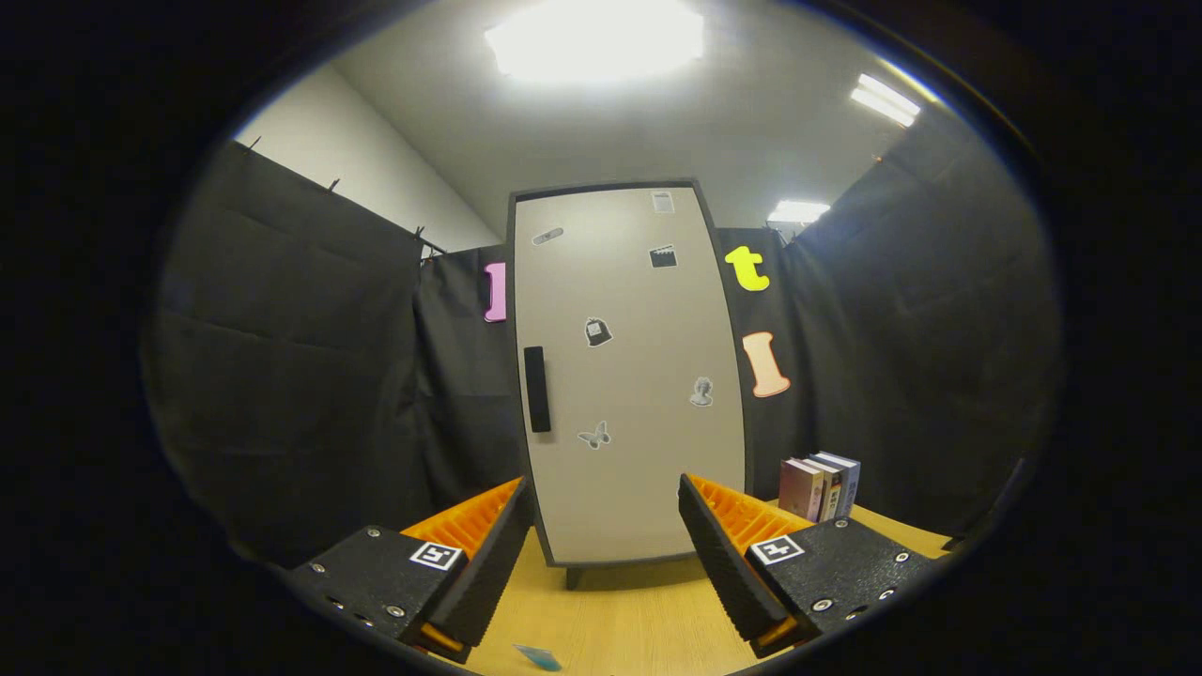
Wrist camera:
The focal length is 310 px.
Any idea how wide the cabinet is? 13.7 inches
